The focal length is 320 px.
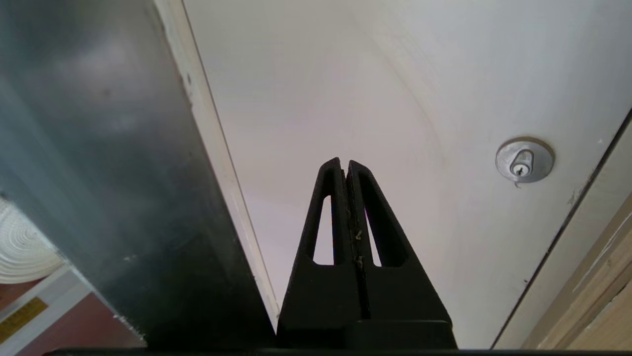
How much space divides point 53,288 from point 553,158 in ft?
2.493

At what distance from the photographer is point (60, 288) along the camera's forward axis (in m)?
0.574

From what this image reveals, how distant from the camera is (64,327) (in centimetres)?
59.9

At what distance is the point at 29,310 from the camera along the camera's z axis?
0.541 m

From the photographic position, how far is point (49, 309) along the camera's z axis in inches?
22.22

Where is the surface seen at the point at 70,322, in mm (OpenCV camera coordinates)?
(-473, 271, 606)

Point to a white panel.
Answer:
(375, 88)

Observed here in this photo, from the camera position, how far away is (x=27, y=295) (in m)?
0.546

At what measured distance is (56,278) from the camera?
0.567 m

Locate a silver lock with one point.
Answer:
(525,160)

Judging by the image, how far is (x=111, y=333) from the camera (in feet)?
2.264

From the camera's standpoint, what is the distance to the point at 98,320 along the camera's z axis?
65.5cm

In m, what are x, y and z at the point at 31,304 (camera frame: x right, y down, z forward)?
(-0.487, 0.211, 0.540)
